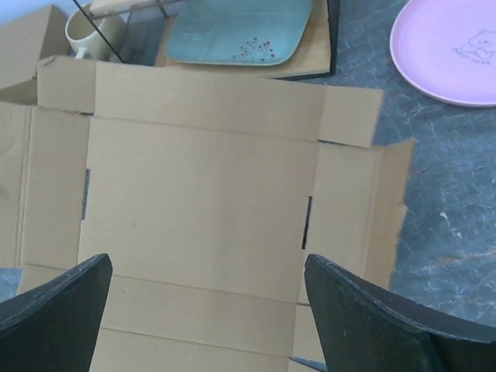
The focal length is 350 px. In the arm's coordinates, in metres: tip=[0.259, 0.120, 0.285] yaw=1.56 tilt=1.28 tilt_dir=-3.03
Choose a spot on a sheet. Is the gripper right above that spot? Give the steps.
Sheet: at (195, 195)
Spot straight below the gripper: (299, 318)
Gap right in the picture: about -0.089 m
Gap up in the picture: about 0.129 m
Picture right, in the arm's axes = (cos(yaw), sin(yaw)) = (cos(1.56), sin(1.56)) = (0.011, 1.000)
Picture up, in the arm's axes = (-sin(yaw), cos(yaw)) = (-1.000, 0.011)
Move = gap right * picture right + gap up * picture up = -0.089 * (0.011, 1.000) + 0.129 * (-1.000, 0.011) = (-0.130, -0.088) m
Goal = tip + move = (0.259, 0.120) + (-0.130, -0.088) = (0.129, 0.032) m
Length of the move = sqrt((-0.130)^2 + (-0.088)^2) = 0.157 m
Lined up (within 0.02 m)? 0.157 >= 0.02, so no
